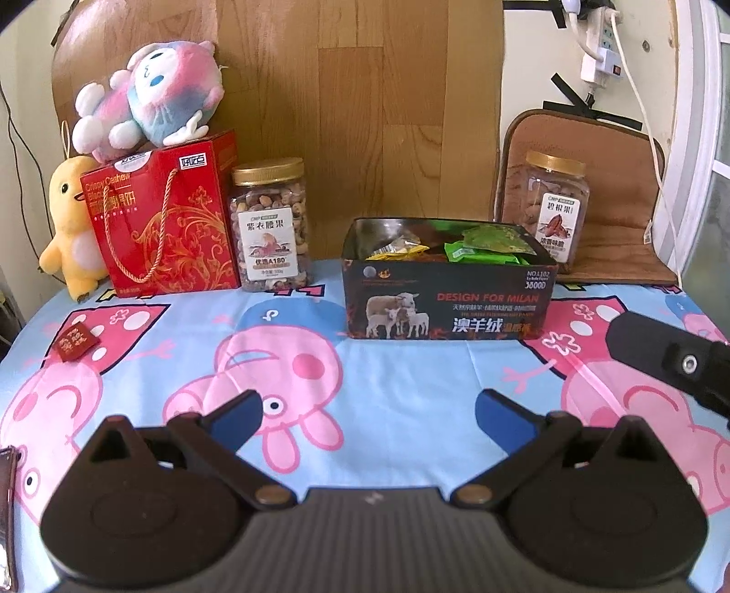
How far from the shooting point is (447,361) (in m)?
0.300

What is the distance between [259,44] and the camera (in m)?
0.338

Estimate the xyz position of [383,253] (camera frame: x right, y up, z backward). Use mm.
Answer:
(10, 57, -325)

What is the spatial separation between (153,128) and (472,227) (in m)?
0.400

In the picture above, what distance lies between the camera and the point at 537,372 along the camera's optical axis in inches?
11.13

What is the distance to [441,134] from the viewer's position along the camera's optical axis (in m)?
0.436

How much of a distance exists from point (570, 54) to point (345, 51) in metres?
0.348

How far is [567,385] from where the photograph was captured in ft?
0.878

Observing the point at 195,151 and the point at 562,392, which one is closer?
the point at 562,392

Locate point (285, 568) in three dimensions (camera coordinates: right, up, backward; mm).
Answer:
(-13, -37, -38)

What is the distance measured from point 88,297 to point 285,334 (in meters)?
0.364

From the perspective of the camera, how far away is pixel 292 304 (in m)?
0.378

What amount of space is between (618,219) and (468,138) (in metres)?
0.335

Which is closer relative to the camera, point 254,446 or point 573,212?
point 254,446

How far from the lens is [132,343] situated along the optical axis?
1.025ft

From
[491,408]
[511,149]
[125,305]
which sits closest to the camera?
[491,408]

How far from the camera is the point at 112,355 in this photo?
0.971 feet

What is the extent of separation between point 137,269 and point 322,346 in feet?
0.951

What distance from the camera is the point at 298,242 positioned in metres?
0.383

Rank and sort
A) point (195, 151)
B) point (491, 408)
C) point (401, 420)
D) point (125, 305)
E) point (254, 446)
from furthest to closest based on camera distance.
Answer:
point (125, 305) → point (195, 151) → point (401, 420) → point (254, 446) → point (491, 408)

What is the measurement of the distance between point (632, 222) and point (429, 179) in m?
0.423

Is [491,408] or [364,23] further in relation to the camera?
[364,23]

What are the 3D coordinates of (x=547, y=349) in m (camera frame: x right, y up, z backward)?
(0.174, -0.036, -0.307)
